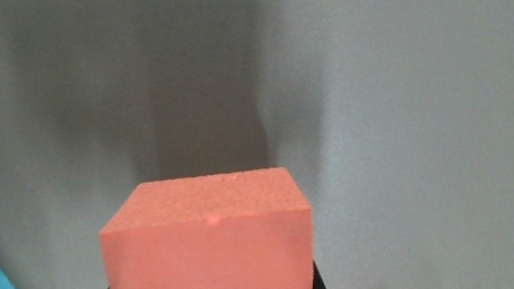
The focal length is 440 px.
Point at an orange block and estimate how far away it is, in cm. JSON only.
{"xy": [208, 254], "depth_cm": 11.8}
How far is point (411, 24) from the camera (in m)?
0.212
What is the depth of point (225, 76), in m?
0.208
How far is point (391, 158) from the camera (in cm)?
21.8
